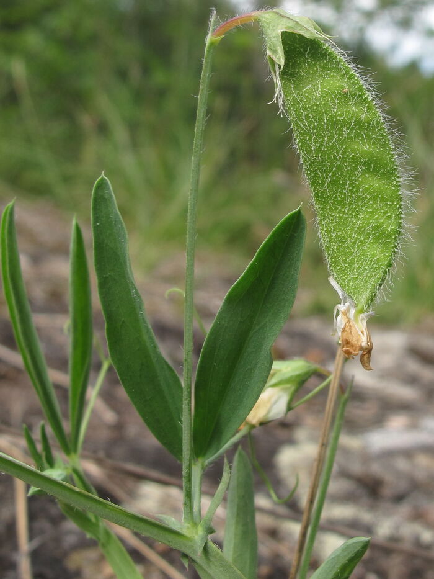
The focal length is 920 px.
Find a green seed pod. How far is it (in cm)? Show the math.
Pixel: (341, 172)
Edges: (279, 13), (369, 368)
Apparent size = √((369 - 279)² + (368 - 13)²) = 366 px
Physical size ≈ 3.6 cm
Distance from the camera = focal length × physical size / apparent size = 920 × 3.6 / 366 = 9.0 cm
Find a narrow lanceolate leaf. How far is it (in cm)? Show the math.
Pixel: (131, 327)
Edges: (97, 181), (173, 454)
Apparent size = √((173 - 97)² + (454 - 181)²) = 283 px
Physical size ≈ 2.9 cm
Distance from the camera = focal length × physical size / apparent size = 920 × 2.9 / 283 = 9.4 cm
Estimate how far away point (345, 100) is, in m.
0.091
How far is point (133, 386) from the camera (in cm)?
9.5
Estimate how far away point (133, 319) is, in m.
0.096
